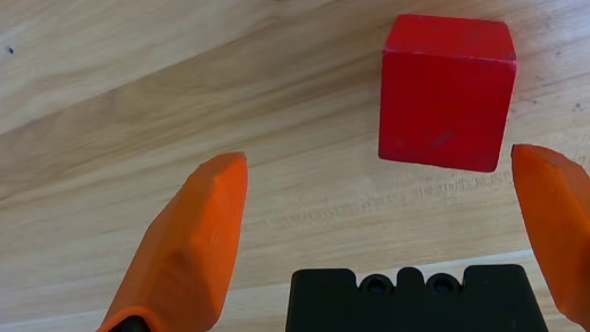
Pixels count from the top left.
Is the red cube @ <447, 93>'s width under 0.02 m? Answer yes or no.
no
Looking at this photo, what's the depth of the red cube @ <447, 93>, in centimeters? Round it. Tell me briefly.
From the viewpoint of this photo, the red cube @ <447, 93> is 14 cm away.
